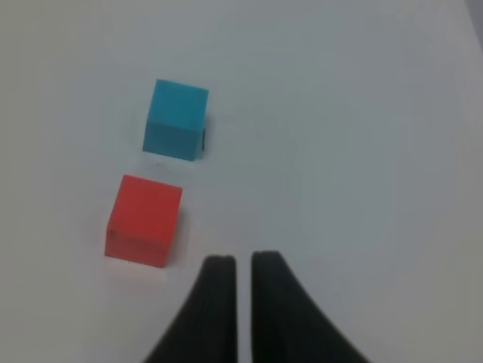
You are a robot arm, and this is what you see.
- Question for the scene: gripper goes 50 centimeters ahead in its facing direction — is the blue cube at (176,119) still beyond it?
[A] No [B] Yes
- A
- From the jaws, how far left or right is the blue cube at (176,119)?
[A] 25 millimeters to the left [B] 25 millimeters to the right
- A
